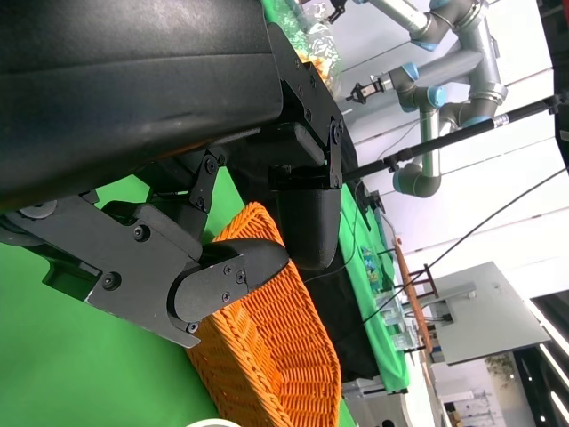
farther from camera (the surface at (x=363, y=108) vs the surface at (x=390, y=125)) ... surface at (x=390, y=125)
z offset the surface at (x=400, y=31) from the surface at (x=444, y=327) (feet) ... 0.8
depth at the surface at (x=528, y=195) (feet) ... 6.3
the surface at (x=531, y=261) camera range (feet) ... 6.9
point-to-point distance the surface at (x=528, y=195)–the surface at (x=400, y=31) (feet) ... 3.8
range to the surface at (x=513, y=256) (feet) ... 6.8
